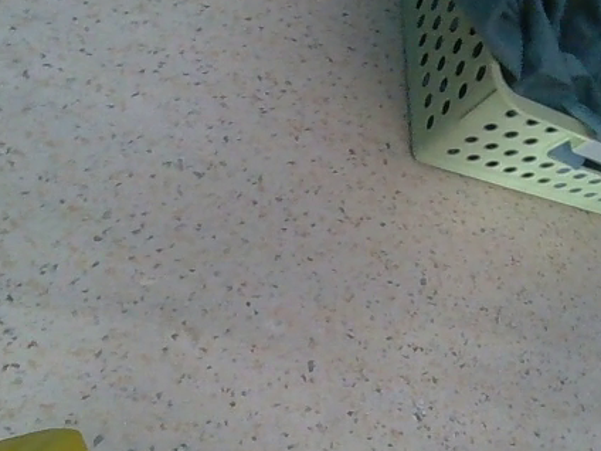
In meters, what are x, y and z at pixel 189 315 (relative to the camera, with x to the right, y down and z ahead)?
(-0.048, 0.040, 0.245)

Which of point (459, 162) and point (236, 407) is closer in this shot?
point (236, 407)

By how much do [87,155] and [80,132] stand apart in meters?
0.011

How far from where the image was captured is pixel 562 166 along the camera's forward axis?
1.031ft

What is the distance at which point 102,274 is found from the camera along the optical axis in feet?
0.777

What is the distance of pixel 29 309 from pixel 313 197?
0.141 metres

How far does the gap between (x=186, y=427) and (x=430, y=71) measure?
23.2cm

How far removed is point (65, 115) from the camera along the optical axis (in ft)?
0.840

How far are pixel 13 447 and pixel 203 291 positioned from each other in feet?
0.540

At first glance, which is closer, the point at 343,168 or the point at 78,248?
the point at 78,248

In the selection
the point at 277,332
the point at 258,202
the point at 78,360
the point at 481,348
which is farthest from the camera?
the point at 481,348

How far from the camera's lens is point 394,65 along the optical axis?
1.164 ft

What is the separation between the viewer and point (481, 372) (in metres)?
0.296

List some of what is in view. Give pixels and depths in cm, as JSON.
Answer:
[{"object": "table", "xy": [186, 277], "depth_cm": 25.0}]

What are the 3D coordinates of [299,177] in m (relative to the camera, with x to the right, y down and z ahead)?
(0.000, -0.025, 0.294)

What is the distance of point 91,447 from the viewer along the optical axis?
0.692 ft

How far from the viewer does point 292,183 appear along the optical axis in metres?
0.291

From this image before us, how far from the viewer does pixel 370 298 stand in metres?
0.284
